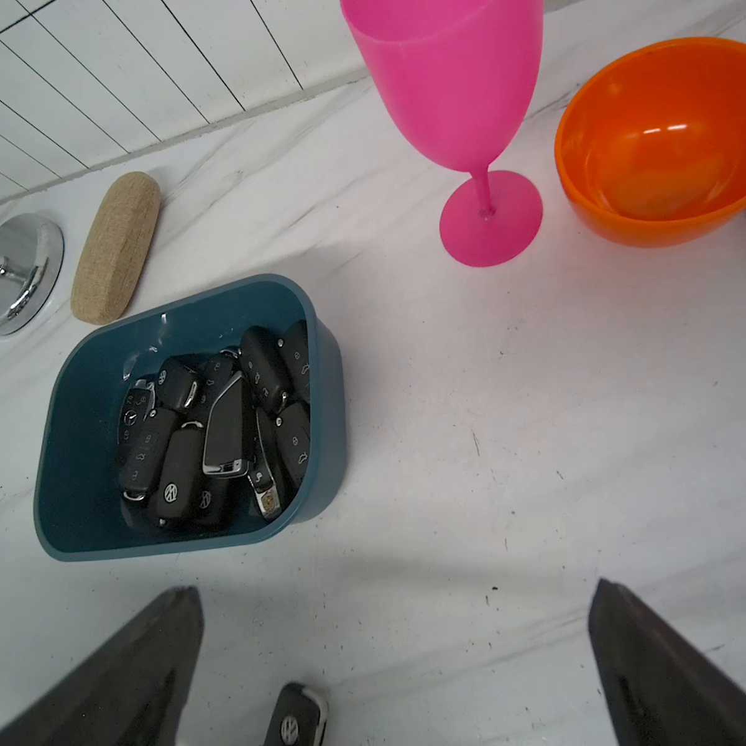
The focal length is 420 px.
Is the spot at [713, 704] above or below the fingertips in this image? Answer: The spot at [713, 704] appears below the fingertips in the image.
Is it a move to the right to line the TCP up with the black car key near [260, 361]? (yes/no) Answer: No
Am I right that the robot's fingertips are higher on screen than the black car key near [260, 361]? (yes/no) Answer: No.
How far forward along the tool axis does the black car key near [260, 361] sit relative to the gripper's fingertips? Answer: Still 0.225 m.
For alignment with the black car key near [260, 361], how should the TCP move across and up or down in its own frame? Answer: The gripper should go 0.106 m to the left and 0.047 m down.
